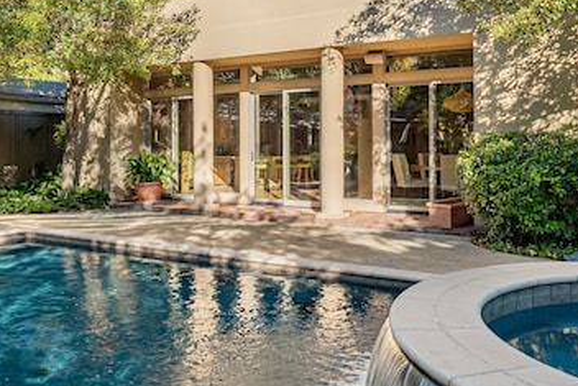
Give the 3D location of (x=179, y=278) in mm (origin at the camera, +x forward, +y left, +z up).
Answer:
(7752, 1396, -1076)

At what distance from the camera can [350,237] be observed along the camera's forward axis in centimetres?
983

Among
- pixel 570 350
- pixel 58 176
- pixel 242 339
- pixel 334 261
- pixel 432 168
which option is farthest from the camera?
pixel 58 176

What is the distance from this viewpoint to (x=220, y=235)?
996 cm

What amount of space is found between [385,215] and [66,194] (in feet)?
24.4

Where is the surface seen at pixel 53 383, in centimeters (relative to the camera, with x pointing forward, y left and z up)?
(469, 181, -145)

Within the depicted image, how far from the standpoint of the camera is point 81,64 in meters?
11.6

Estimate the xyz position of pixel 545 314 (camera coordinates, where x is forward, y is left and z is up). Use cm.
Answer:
(530, -216, -101)

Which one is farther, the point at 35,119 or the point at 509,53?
the point at 35,119

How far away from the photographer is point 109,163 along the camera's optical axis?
15.0 m

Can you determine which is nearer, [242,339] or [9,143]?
[242,339]

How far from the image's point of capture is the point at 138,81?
1514cm

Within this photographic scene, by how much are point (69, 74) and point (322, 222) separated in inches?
265

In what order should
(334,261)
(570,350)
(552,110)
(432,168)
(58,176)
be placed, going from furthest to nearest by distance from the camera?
(58,176) > (432,168) > (552,110) > (334,261) > (570,350)

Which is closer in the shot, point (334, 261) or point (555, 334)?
point (555, 334)

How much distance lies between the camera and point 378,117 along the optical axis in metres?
11.9

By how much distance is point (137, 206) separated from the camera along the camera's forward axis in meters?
13.9

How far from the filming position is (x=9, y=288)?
7.36 meters

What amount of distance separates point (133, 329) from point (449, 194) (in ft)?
23.4

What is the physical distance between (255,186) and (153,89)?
4087mm

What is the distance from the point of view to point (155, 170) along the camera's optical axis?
14.4 m

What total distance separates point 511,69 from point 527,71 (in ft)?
0.80

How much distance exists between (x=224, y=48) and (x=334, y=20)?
2586mm
